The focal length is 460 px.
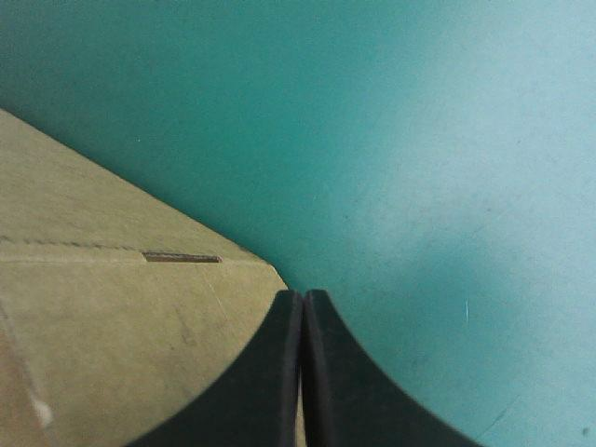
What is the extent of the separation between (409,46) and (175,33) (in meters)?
0.160

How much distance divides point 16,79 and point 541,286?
398mm

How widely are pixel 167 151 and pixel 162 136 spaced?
0.037 feet

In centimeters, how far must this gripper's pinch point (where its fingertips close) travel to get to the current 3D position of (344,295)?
15.0

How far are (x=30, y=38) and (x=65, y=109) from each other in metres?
0.072

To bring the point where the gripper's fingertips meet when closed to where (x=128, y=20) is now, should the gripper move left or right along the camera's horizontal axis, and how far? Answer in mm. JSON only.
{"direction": "left", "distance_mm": 123}

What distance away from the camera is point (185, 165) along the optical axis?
0.310m

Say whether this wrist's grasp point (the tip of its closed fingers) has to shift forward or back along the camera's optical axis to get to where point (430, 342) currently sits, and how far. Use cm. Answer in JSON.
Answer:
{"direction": "forward", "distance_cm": 12.8}

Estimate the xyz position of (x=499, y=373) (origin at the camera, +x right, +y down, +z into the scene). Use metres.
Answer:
(0.104, 0.088, 0.239)

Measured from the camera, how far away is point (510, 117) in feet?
0.806

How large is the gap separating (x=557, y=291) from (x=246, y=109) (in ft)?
0.670

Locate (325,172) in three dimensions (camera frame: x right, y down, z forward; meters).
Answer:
(0.017, -0.018, 0.277)

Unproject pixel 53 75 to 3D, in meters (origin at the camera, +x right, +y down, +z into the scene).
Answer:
(-0.186, -0.096, 0.355)

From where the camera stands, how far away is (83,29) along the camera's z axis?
34.8cm

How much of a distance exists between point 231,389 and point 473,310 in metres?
0.202

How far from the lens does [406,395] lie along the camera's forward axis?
2.93 inches

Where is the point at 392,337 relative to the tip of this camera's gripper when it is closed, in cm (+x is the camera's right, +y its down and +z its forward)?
(5.2, 4.4, 13.5)

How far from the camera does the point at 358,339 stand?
26.3cm

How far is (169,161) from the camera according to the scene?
315 mm

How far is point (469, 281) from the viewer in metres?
0.246

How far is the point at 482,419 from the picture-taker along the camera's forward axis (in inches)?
9.44

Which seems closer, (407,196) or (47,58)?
(407,196)

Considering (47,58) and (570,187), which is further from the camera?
(47,58)

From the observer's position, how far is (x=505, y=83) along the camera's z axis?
0.814 ft

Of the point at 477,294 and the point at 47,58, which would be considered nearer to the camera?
the point at 477,294
